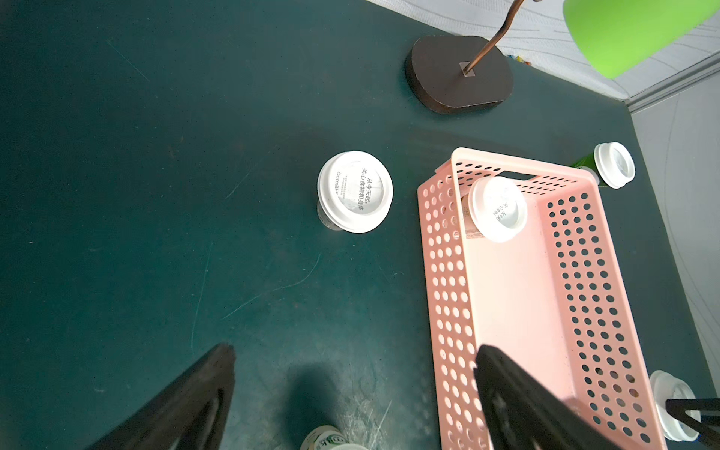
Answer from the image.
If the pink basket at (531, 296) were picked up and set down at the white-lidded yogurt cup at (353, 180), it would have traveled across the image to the left.
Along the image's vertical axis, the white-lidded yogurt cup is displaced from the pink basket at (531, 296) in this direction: up.
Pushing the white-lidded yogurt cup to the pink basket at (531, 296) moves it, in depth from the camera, farther
